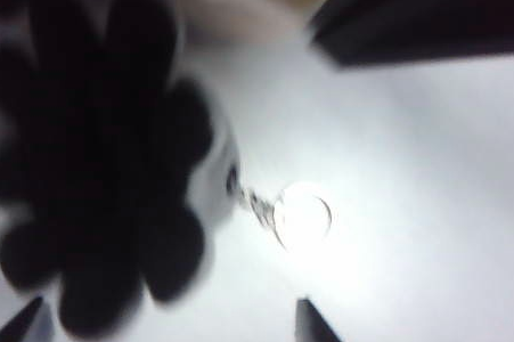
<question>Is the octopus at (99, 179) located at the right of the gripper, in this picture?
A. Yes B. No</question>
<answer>B</answer>
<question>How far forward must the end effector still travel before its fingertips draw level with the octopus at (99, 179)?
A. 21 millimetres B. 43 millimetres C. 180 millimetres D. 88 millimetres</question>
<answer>B</answer>
